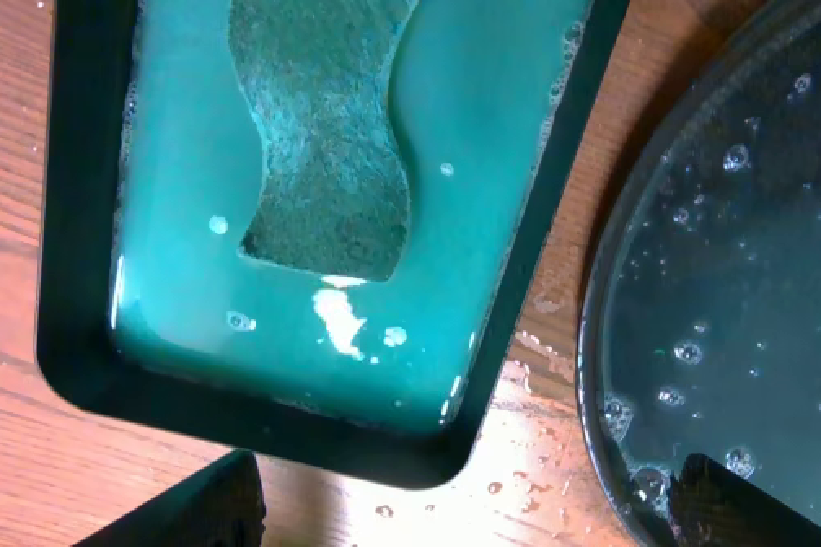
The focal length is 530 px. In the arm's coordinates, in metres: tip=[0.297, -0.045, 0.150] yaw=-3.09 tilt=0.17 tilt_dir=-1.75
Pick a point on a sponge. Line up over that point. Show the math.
Sponge: pixel (326, 147)
Going straight down, the gripper lands at: (451, 270)
Gap right in the image ≈ -0.052 m
Gap up in the image ≈ 0.054 m
Image right, in the arm's axes = (cos(yaw), sin(yaw)) = (cos(-3.09), sin(-3.09)) = (-0.999, -0.052)
Image up, in the arm's axes = (-sin(yaw), cos(yaw)) = (0.052, -0.999)
Move = gap right × image right + gap up × image up = -0.052 × (-0.999, -0.052) + 0.054 × (0.052, -0.999) = (0.055, -0.051) m
New position = tip + move = (0.297, -0.045) + (0.055, -0.051) = (0.352, -0.096) m
Length of the move = √(0.055² + (-0.051)²) = 0.075 m
Lined up to begin with (within 0.02 m)? 0.075 ≥ 0.02, so no
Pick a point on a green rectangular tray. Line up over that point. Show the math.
Green rectangular tray: pixel (90, 358)
Going straight down, the gripper lands at: (451, 270)
Gap right in the image ≈ -0.165 m
Gap up in the image ≈ -0.039 m
Image right, in the arm's axes = (cos(yaw), sin(yaw)) = (cos(-3.09), sin(-3.09)) = (-0.999, -0.052)
Image up, in the arm's axes = (-sin(yaw), cos(yaw)) = (0.052, -0.999)
Move = gap right × image right + gap up × image up = -0.165 × (-0.999, -0.052) + (-0.039) × (0.052, -0.999) = (0.163, 0.048) m
New position = tip + move = (0.297, -0.045) + (0.163, 0.048) = (0.460, 0.003) m
Length of the move = √(0.163² + 0.048²) = 0.170 m
Lined up to begin with (within 0.02 m)? 0.170 ≥ 0.02, so no
